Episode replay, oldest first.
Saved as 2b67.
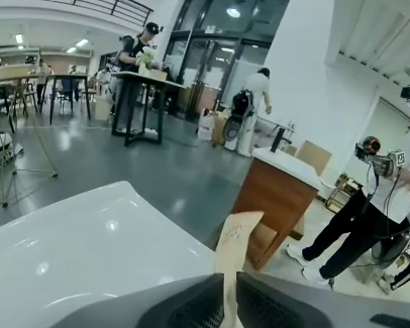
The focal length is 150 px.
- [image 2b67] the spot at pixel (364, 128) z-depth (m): 2.14
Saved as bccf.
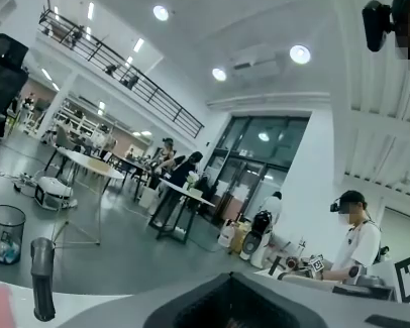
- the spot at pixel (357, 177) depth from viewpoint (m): 2.49
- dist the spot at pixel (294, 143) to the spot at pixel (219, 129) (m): 3.50
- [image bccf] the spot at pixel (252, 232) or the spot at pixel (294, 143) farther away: spot at pixel (294, 143)
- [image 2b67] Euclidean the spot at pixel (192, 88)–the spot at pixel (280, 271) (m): 5.16
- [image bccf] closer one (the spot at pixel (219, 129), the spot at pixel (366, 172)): spot at pixel (366, 172)
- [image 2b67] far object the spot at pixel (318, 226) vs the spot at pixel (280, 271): spot at pixel (318, 226)
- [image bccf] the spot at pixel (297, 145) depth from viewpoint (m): 4.52
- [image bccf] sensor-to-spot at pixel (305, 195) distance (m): 3.19
